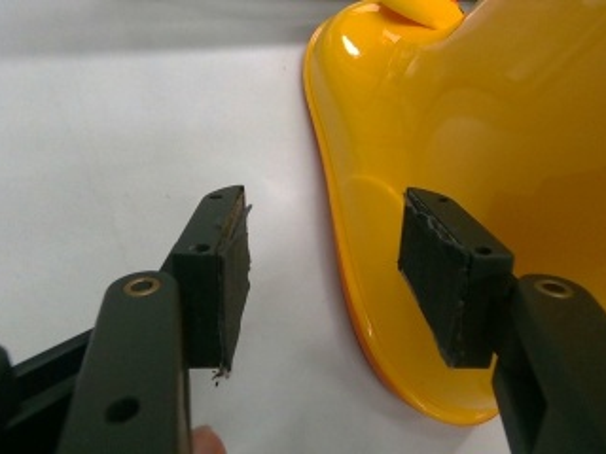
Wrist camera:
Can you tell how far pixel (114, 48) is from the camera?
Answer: about 17.4cm
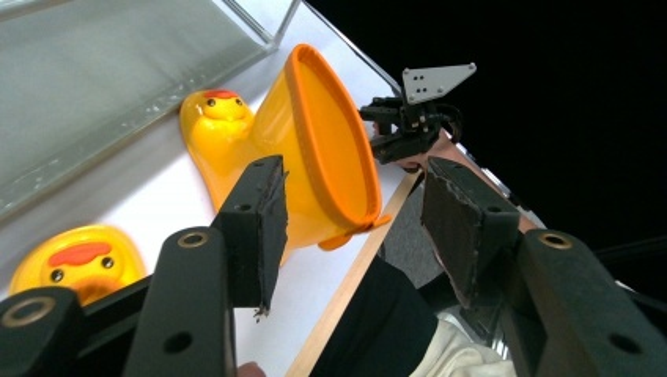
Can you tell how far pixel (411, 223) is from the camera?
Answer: about 140.4cm
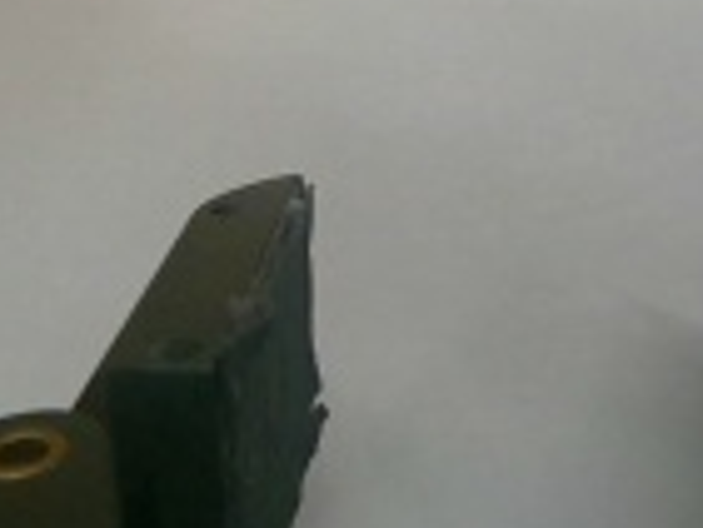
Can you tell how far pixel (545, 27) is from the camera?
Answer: about 14.8cm
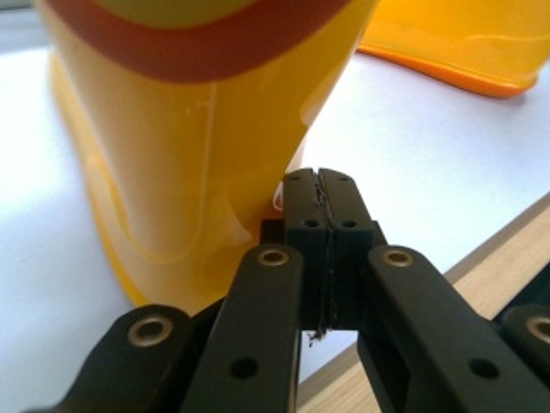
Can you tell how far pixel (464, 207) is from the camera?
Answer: about 19.7cm
